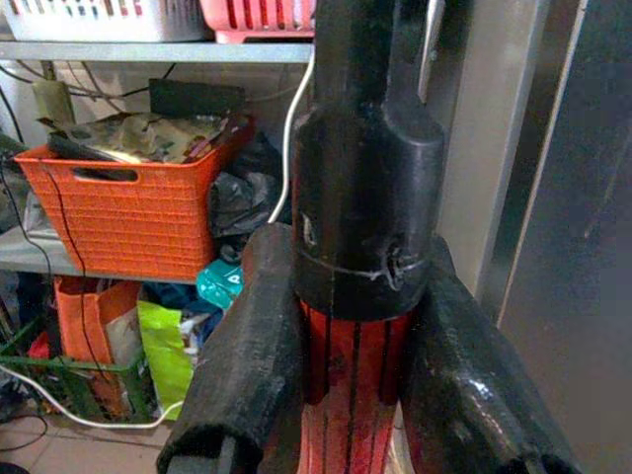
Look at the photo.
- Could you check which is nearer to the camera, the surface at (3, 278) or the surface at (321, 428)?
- The surface at (321, 428).
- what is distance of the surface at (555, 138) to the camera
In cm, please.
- 29.3cm.
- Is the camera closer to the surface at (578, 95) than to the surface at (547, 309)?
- Yes.
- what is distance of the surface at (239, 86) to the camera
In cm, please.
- 88.5cm.
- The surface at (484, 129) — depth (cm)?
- 41.7cm.
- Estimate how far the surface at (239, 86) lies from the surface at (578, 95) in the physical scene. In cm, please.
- 74.2cm.
